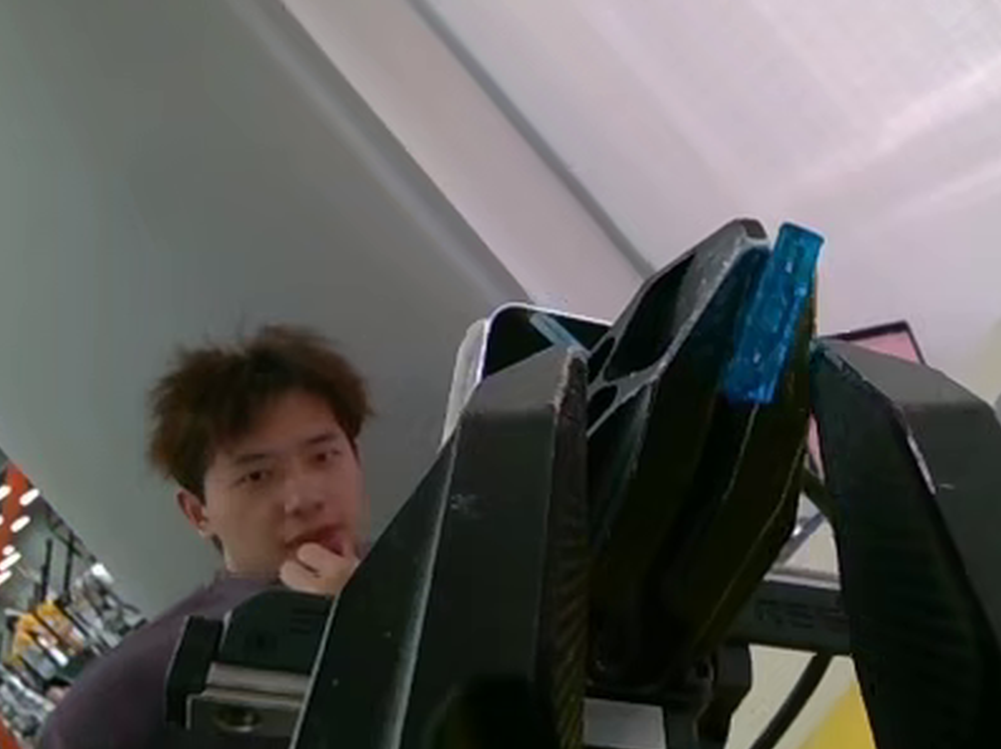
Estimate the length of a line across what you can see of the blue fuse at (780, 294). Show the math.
True span ≈ 1.8 cm
Edge pixels: (744, 401), (804, 228)
Span in pixels = √((804 − 744)² + (401 − 228)²) = 183 px
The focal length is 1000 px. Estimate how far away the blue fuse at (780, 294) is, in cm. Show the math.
Distance = focal length × true span ÷ span in pixels = 1000 × 1.8 ÷ 183 = 9.8 cm
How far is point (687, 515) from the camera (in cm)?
10.8
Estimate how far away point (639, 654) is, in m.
0.12
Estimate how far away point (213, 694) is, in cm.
12.4
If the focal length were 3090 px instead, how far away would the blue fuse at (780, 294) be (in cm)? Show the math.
Distance = focal length × true span ÷ span in pixels = 3090 × 1.8 ÷ 183 = 30.4 cm
